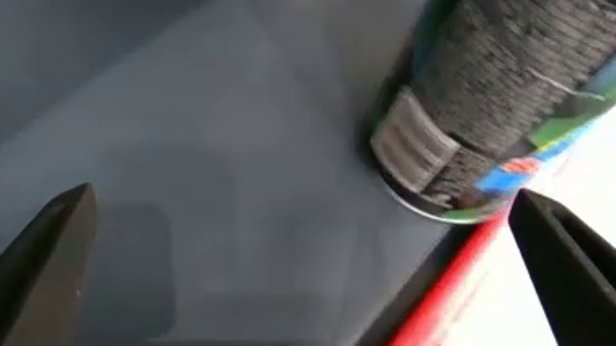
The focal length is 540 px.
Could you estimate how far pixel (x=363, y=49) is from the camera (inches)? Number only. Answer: 9.1
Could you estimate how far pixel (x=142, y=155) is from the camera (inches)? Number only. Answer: 7.4
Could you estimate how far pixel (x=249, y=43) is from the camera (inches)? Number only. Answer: 8.7
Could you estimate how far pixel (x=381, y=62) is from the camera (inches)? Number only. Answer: 9.1
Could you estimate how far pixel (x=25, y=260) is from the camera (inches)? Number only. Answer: 3.5
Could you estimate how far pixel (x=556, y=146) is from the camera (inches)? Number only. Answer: 6.2
